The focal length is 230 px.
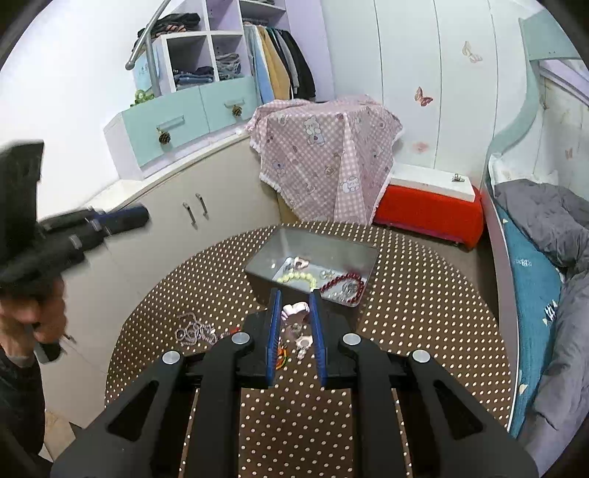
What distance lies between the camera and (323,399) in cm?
19.1

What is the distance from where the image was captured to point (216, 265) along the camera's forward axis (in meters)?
0.377

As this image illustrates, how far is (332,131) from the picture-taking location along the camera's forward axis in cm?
83.9

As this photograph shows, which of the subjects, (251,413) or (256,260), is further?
(256,260)

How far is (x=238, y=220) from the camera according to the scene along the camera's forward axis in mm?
1077

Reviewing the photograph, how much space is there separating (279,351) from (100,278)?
68.4 cm

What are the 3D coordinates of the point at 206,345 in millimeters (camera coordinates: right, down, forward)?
(-113, 137, 256)

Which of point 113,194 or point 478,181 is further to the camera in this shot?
point 478,181

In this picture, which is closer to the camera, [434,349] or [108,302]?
[434,349]

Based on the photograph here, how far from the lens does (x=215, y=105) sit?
865 mm

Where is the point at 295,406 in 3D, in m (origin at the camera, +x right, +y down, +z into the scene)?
(0.002, 0.172, 0.188)

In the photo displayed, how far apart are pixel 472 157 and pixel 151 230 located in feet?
5.903

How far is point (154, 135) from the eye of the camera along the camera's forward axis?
682 mm

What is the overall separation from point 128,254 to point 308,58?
1519mm

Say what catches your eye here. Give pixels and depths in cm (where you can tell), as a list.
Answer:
- small pale pink-and-white trinket [295,311]: 12.0 cm
- dark red bead bracelet [339,279]
- round table [423,331]: 22.8 cm
- tangled silvery chain [195,331]

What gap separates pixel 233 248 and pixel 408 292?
301mm

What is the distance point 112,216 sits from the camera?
0.134 meters

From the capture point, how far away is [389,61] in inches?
39.35
